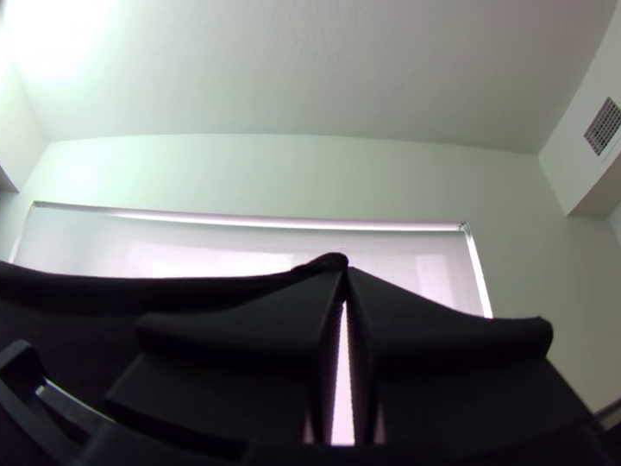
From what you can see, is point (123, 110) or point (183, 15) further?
point (123, 110)

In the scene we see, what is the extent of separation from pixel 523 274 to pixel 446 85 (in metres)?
0.728

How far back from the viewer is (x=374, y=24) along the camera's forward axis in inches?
28.19

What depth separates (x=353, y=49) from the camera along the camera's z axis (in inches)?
31.28

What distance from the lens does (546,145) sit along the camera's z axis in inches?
40.73

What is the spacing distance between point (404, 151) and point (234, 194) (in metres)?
0.646

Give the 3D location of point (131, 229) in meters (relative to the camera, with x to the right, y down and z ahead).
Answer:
(-0.614, 0.008, 0.881)

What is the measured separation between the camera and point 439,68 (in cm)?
81.7

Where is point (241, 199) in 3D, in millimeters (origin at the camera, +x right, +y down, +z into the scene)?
(-224, -104, 946)

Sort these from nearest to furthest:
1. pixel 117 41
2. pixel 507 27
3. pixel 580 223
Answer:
pixel 507 27 → pixel 117 41 → pixel 580 223

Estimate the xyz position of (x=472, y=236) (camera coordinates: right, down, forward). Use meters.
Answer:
(0.538, 0.021, 0.890)

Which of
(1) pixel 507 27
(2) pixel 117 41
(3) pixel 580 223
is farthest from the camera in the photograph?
(3) pixel 580 223

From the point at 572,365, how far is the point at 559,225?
1.960ft

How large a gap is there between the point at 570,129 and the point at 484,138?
45.2 cm

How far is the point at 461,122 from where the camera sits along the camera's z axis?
0.993m

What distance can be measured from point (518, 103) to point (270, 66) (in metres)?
0.966

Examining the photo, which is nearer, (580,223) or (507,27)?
(507,27)

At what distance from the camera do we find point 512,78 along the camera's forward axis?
2.605 ft

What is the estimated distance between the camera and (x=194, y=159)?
102.3cm

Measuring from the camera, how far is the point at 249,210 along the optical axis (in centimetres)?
92.7

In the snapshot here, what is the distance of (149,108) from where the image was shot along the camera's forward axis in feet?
3.214

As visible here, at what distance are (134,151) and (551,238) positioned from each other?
1.735 meters
